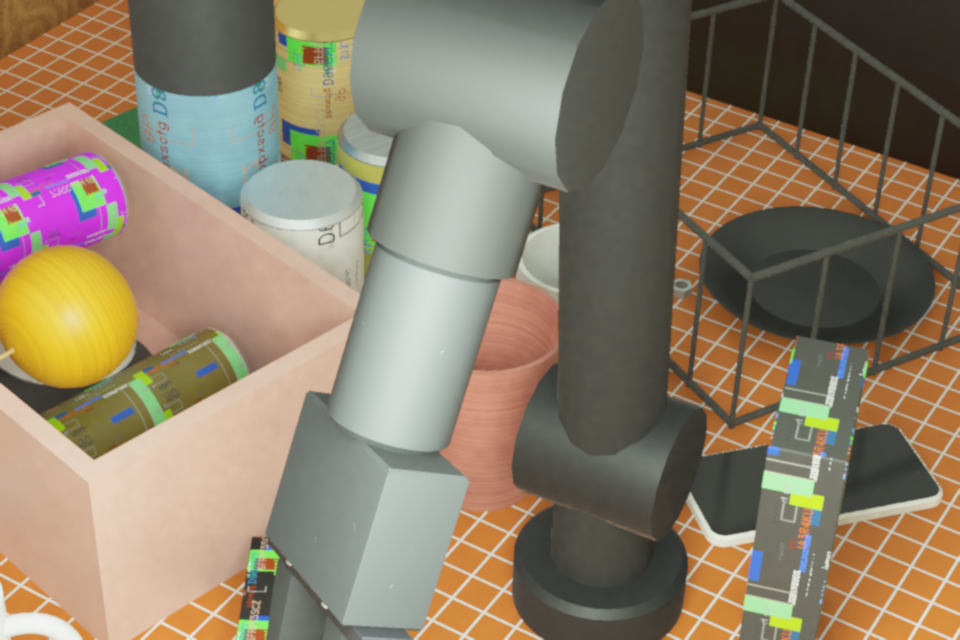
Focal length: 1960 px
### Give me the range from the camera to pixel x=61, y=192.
around 44.6 inches

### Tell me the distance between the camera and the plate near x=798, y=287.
around 51.0 inches

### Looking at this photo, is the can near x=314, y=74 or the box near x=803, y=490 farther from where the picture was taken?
the can

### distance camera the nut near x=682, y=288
around 51.1 inches

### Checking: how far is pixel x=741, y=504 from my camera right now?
around 44.1 inches

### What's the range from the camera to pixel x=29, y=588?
around 41.9 inches

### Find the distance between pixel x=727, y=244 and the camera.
around 51.8 inches

